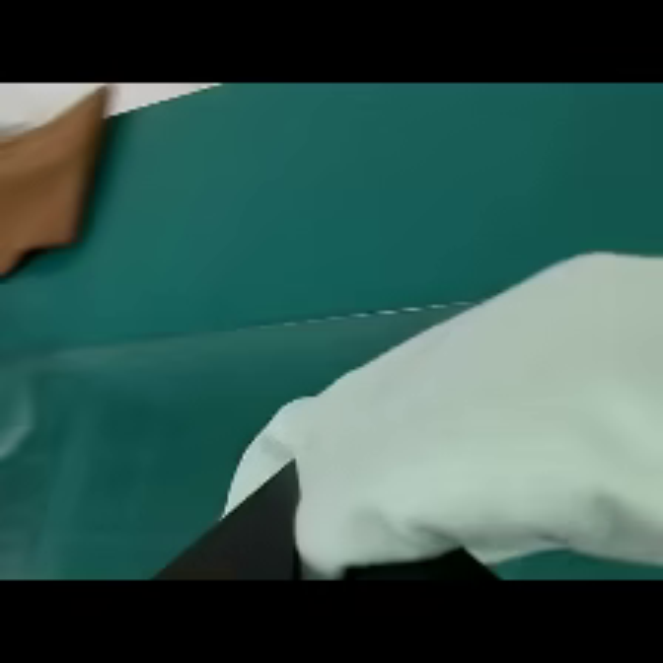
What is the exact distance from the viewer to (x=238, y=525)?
4.94 inches

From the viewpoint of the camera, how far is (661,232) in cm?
46.5
